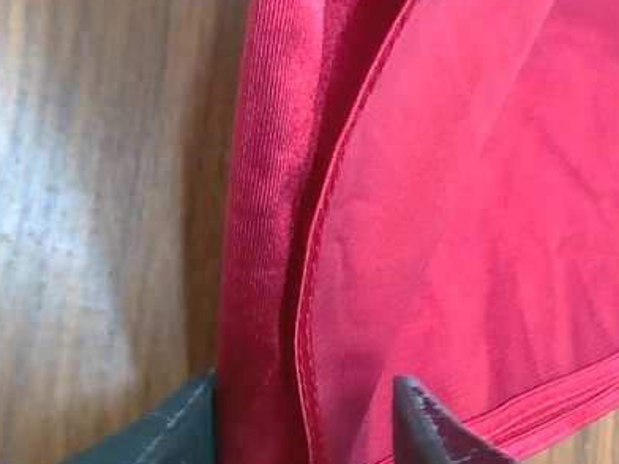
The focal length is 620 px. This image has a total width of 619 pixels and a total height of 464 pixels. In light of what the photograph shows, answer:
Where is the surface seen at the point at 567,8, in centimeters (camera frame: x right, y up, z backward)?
(9.7, 8.3, -23.2)

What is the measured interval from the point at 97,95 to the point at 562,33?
170mm

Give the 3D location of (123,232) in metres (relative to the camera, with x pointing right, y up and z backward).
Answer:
(-0.043, 0.000, -0.147)

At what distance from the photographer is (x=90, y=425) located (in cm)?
13.7

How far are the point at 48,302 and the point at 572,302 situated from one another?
0.170 m

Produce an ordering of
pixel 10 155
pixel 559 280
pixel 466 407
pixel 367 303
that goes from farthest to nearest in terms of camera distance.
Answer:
1. pixel 559 280
2. pixel 466 407
3. pixel 367 303
4. pixel 10 155

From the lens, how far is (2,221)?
13.6 centimetres

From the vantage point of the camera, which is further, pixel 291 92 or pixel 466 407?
pixel 466 407

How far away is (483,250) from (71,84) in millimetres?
128

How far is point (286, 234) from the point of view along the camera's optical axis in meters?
0.144

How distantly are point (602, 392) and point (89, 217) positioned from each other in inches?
7.25

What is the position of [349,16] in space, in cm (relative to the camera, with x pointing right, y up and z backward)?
(1.0, 5.3, -15.6)

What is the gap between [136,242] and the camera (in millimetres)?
148

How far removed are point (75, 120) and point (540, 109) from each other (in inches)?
6.11

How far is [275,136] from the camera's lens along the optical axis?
0.143m

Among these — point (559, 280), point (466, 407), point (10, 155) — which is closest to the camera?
point (10, 155)

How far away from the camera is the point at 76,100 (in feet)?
0.481

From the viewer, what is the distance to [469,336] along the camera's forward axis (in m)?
0.190

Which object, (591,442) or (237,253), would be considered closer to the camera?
(237,253)

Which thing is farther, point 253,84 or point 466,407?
point 466,407

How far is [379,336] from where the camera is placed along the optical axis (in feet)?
0.544

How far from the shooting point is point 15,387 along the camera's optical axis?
131mm

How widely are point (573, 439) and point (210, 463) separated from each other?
0.143m
